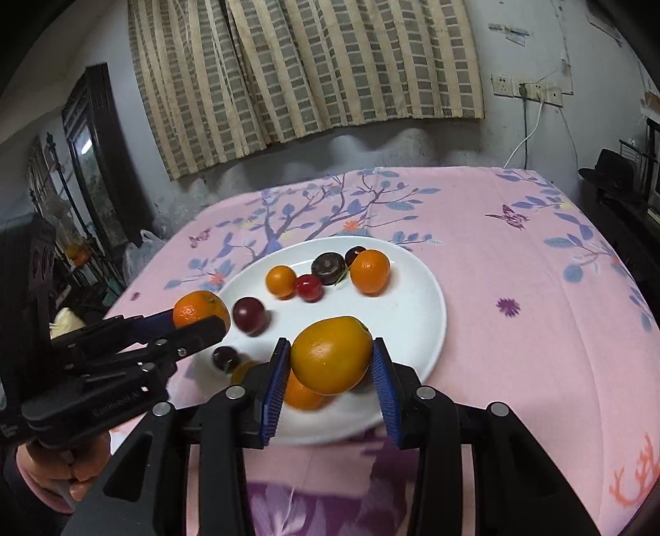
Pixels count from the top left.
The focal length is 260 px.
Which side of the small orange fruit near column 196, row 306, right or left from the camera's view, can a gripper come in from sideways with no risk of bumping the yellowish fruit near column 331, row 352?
Left
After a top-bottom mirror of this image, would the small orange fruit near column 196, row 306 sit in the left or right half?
Left
